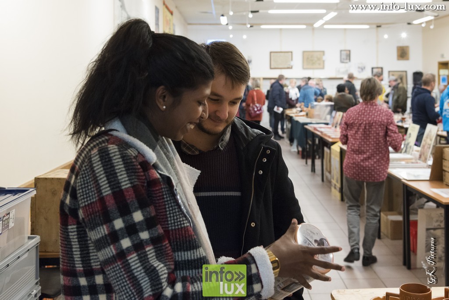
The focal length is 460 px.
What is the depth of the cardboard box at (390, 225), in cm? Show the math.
Opposite edges: (391, 211), (391, 239)
Real size ≈ 31.1 cm
Size in the image = 239 − 211 = 28 px
Distance from the camera = focal length × real size / size in the image = 460 × 31.1 / 28 = 510.9 cm
